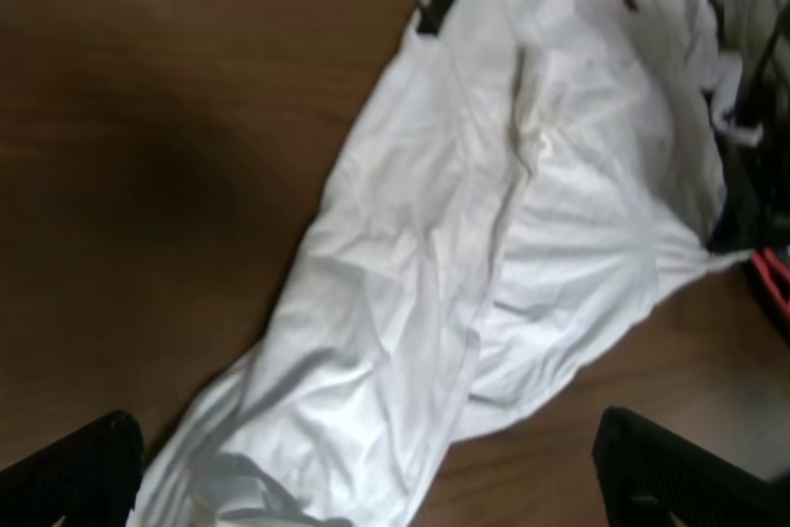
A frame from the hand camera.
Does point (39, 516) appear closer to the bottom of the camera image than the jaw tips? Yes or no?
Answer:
yes
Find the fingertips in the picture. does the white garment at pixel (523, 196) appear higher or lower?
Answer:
higher
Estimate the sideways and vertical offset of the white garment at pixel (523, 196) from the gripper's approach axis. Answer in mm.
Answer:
134 millimeters right, 49 millimeters down
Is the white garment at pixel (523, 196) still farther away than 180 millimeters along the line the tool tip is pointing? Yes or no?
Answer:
yes
